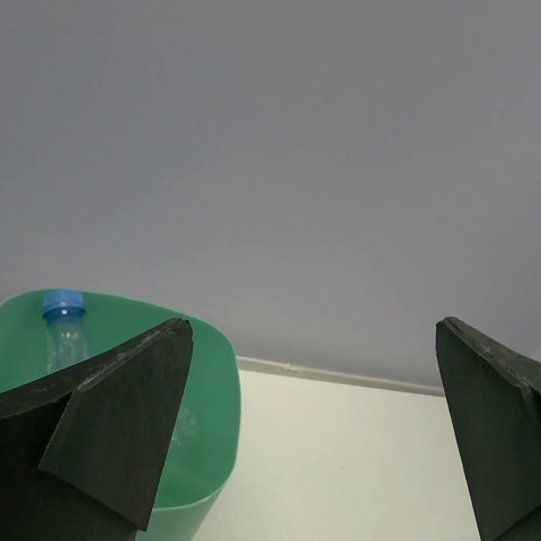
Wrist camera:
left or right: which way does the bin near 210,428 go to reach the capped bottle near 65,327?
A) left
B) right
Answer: A) left
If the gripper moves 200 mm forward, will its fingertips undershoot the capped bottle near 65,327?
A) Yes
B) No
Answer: B) No
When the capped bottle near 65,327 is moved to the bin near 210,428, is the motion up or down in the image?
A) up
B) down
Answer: B) down
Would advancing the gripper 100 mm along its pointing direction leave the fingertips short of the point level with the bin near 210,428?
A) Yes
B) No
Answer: B) No
